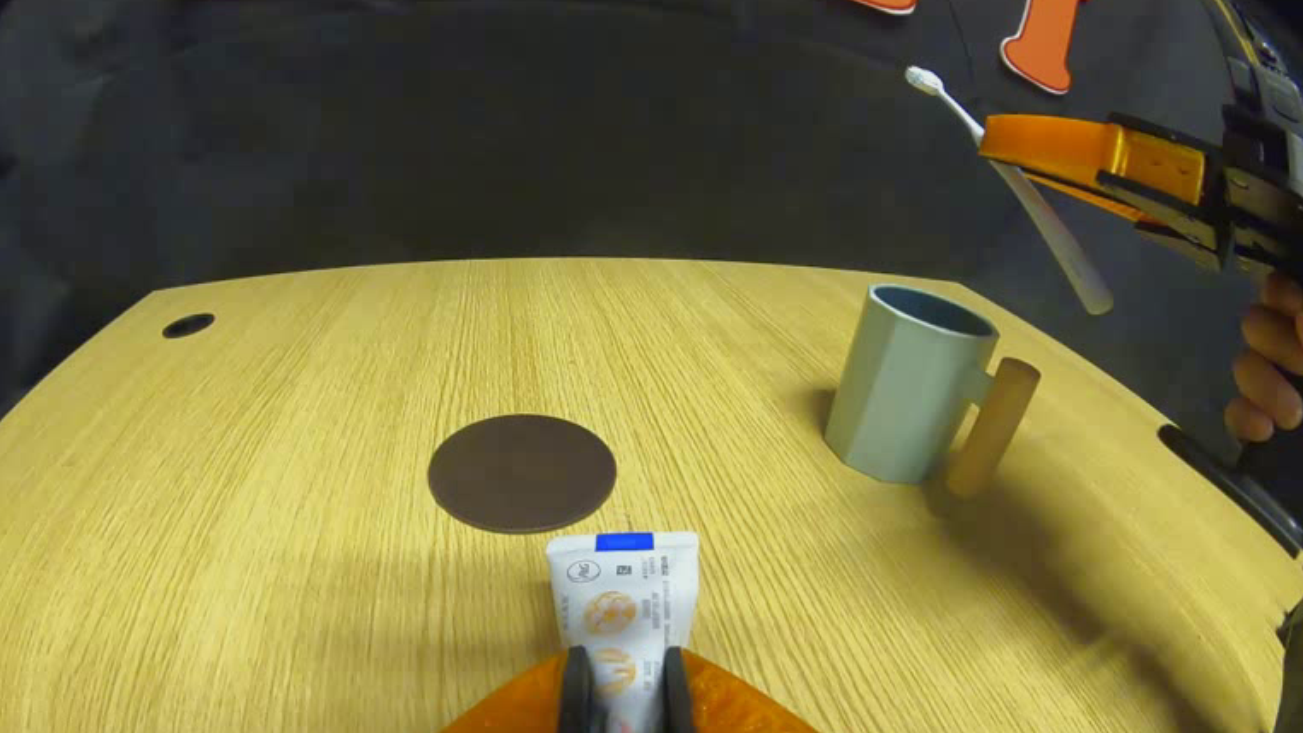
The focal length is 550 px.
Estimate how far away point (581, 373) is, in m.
0.363
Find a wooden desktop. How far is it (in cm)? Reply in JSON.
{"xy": [212, 617], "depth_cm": 16.7}
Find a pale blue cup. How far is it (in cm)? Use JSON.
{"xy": [909, 387], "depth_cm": 26.5}
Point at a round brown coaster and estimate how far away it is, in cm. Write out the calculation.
Pixel: (521, 474)
Opposite edges: (427, 474), (615, 474)
Apparent size = 615 - 427 = 188 px
Actual size ≈ 9.6 cm
Distance = focal length × actual size / apparent size = 550 × 9.6 / 188 = 28.1 cm
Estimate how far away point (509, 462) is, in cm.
27.7
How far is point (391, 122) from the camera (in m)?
0.444
